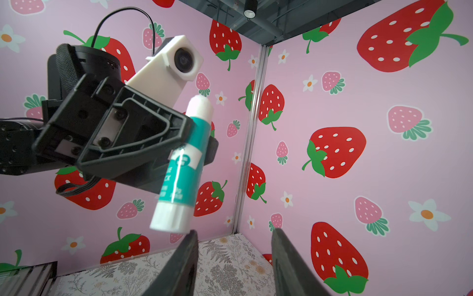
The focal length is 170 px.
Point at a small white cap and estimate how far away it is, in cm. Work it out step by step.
Position in the image: (173, 215)
Edge pixels: (153, 214), (189, 221)
Size in pixels = √((189 − 153)² + (221 − 214)²) = 37 px
Real size ≈ 2.0 cm
Depth = focal length × real size / size in pixels = 170 × 2.0 / 37 = 9.2 cm
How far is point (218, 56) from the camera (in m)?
0.77
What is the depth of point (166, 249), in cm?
76.4
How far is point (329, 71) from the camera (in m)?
0.61
